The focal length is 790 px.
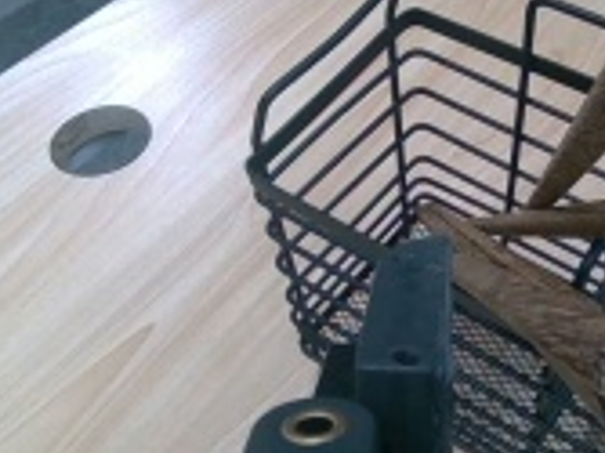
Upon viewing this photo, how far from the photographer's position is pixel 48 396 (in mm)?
330

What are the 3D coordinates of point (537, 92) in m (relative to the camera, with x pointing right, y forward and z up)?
(0.127, 0.412, 0.072)

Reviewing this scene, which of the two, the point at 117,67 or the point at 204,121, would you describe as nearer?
the point at 204,121

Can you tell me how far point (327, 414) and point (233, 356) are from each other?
260 millimetres

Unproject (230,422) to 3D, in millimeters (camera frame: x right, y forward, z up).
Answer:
(-27, 310, -76)

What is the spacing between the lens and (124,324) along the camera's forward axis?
347 mm

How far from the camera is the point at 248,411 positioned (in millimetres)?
312

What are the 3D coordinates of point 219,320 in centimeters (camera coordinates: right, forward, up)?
(-3.3, 34.1, -4.0)

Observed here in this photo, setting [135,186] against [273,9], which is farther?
[273,9]

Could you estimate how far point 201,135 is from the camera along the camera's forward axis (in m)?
0.41

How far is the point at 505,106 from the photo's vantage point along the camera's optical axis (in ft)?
1.32

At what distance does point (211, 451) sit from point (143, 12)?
0.28m

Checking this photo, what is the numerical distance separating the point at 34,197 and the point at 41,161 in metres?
0.02

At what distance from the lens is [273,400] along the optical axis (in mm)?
313

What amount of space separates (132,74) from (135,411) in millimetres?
206

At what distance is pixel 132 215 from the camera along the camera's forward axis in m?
0.39

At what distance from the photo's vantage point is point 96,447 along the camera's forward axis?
1.024 feet

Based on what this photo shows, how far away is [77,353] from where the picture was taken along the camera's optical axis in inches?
13.41

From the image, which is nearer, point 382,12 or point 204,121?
point 204,121

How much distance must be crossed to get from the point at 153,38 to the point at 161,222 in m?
0.14

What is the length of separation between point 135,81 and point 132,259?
0.12 meters
